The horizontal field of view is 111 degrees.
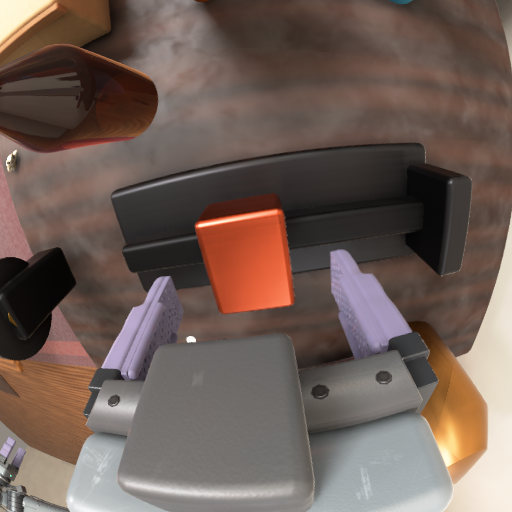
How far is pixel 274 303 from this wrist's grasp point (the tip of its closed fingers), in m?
0.044

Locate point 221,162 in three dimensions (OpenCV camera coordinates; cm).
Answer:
(-3.3, -9.0, 24.4)

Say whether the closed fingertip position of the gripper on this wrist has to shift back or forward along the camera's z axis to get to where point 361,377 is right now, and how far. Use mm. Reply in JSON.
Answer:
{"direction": "back", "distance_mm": 95}

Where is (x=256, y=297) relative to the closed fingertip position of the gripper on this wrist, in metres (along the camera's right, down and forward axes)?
(0.003, 0.014, 0.034)

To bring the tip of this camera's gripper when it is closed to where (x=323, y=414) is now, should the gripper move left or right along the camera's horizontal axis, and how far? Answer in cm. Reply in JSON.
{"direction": "right", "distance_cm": 1.9}

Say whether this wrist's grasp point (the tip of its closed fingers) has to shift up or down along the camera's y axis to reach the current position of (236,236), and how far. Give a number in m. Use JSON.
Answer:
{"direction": "up", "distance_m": 0.029}

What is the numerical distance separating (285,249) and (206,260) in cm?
5.4

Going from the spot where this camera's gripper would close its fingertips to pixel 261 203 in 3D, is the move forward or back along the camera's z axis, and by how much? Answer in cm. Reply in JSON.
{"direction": "forward", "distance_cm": 2.2}

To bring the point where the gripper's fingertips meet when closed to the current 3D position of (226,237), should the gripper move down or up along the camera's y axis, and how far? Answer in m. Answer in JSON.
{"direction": "up", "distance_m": 0.029}

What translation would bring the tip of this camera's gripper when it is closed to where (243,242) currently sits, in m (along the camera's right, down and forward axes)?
(-0.006, -0.025, 0.015)

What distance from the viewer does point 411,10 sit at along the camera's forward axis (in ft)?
0.518

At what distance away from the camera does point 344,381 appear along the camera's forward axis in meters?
0.062

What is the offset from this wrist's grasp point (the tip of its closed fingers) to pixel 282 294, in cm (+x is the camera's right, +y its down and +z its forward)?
(2.1, 1.1, 3.3)

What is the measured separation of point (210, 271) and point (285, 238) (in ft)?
0.186

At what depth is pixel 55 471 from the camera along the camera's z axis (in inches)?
127.76

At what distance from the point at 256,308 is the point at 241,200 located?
82 mm

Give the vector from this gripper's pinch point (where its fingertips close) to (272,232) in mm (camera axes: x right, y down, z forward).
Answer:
(13, -32, 12)

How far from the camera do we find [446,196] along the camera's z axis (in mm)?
167

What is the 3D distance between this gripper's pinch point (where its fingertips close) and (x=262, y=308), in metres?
0.046

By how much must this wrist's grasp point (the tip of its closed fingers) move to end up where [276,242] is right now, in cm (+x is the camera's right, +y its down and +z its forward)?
(1.6, -2.5, 1.5)
